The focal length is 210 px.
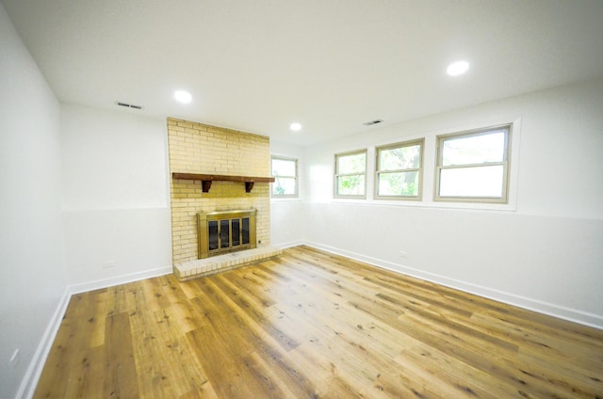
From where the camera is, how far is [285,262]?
405 centimetres

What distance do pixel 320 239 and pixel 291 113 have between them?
2.94m

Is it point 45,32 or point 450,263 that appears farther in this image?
point 450,263

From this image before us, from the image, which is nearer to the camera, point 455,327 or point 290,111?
point 455,327

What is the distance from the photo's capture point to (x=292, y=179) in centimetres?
529

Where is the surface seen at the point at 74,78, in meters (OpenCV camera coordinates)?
(-2.33, -1.25, 2.18)

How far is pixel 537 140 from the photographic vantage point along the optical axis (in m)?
2.43

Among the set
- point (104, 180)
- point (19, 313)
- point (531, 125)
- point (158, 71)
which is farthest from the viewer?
point (104, 180)

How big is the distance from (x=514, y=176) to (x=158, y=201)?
196 inches

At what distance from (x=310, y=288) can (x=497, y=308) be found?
7.33ft

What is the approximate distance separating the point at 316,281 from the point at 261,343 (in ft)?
4.66

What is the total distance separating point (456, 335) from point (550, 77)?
2.72 meters

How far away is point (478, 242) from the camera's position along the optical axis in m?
2.80

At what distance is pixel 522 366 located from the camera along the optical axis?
5.45ft

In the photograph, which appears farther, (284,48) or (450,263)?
(450,263)

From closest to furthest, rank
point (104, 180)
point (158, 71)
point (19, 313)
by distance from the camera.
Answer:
1. point (19, 313)
2. point (158, 71)
3. point (104, 180)

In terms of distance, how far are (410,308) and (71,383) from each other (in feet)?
10.0

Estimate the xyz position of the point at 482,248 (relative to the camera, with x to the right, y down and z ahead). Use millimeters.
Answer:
(2365, 645, 2762)

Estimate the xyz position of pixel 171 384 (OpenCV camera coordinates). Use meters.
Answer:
(-0.91, 1.30, 1.48)

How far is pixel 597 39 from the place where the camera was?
158cm

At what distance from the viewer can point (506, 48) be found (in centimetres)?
170

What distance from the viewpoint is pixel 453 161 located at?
10.2ft

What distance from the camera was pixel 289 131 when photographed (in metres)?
4.11
